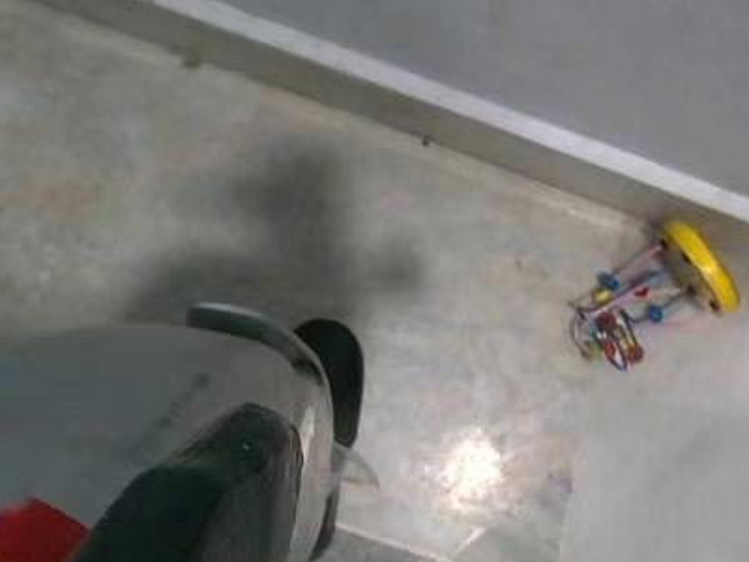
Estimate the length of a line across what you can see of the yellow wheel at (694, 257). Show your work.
Real span ≈ 8.3 cm
Endpoints: (671, 222), (731, 312)
Span in the image = √((731 - 671)² + (312 - 222)²) = 108 px
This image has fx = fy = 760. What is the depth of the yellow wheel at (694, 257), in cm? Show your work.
Distance from the camera = focal length · real span / span in the image = 760 · 8.3 / 108 = 58.4 cm
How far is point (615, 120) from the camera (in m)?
0.490
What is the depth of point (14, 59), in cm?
59.9
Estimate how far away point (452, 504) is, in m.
0.641
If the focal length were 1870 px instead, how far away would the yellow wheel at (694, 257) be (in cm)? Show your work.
Distance from the camera = focal length · real span / span in the image = 1870 · 8.3 / 108 = 143.7 cm
